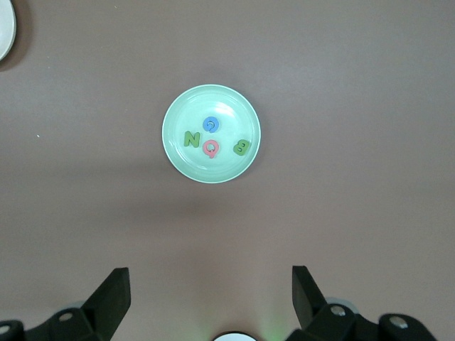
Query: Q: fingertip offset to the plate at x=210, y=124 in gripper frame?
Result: Left by 23 mm, up by 109 mm, forward by 421 mm
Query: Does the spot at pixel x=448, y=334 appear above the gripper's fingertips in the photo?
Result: No
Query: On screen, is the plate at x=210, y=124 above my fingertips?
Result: Yes
